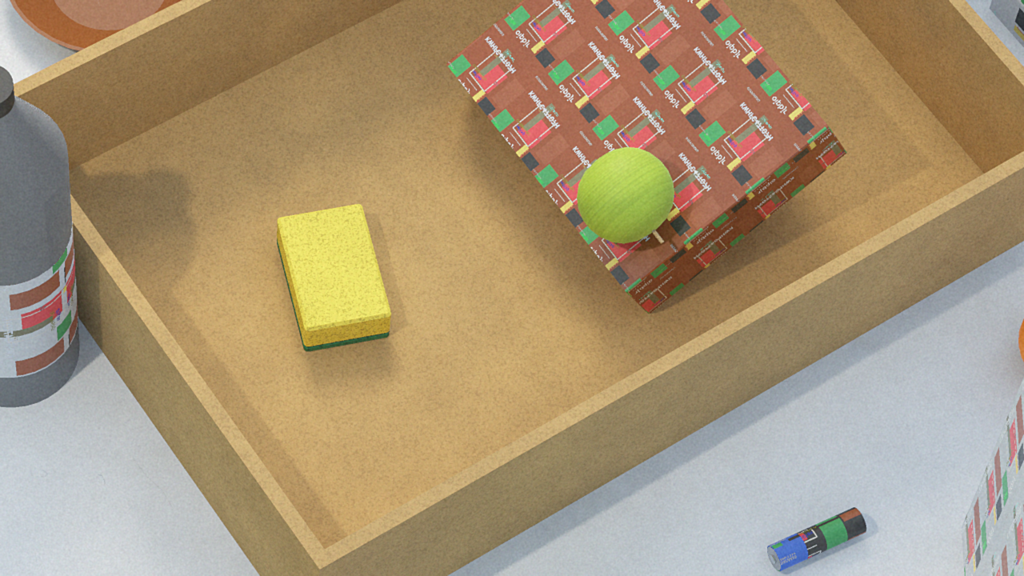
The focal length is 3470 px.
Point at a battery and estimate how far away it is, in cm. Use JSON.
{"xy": [817, 539], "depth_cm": 224.1}
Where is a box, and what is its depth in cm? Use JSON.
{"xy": [657, 105], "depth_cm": 230.9}
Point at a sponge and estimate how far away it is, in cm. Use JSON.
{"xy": [333, 278], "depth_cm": 229.6}
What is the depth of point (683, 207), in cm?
228.5
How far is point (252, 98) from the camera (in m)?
2.400
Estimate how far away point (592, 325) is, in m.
2.328
